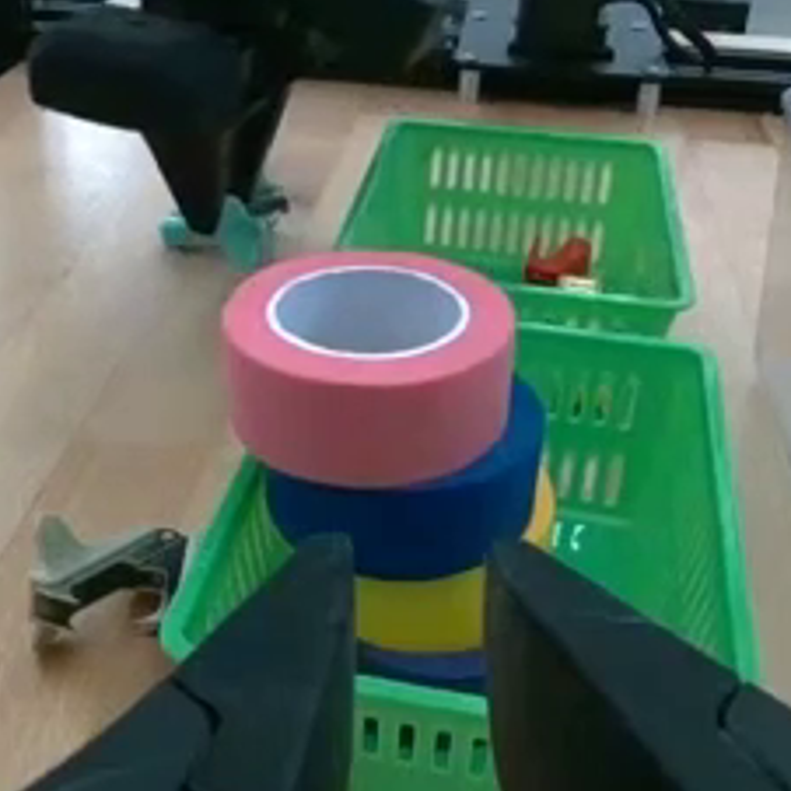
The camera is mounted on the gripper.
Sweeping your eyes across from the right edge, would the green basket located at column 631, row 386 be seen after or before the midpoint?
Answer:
before
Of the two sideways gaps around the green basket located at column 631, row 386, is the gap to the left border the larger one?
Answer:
yes
